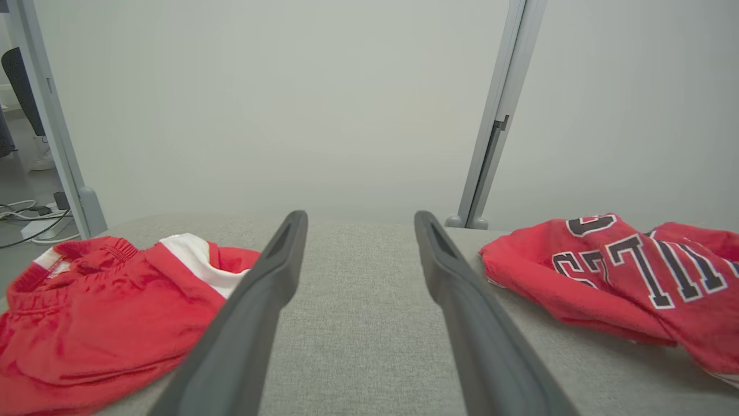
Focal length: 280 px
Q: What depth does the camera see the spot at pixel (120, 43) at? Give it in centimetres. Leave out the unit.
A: 55.8
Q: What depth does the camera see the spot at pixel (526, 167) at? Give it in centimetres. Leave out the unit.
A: 67.6
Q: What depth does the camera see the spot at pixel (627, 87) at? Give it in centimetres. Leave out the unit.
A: 59.5
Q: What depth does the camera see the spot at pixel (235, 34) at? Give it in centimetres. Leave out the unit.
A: 55.5
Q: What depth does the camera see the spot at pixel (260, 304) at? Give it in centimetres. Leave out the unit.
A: 7.0
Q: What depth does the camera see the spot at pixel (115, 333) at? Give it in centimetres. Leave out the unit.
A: 18.2
